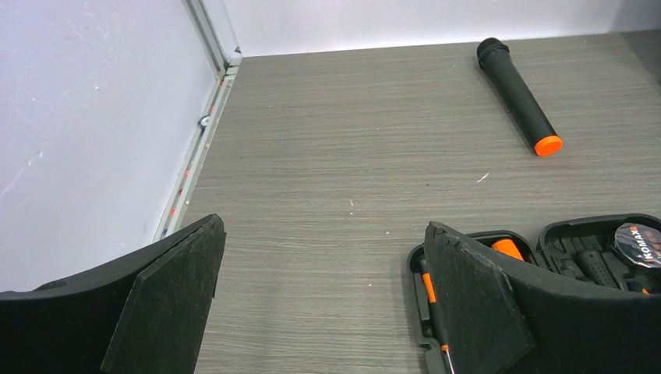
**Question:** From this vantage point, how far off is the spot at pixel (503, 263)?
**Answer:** 9.3 centimetres

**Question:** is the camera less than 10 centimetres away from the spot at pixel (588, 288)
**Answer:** yep

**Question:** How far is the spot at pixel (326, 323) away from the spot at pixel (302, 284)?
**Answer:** 5.6 centimetres

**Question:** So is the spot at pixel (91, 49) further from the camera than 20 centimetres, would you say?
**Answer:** yep

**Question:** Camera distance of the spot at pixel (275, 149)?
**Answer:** 54.5 centimetres

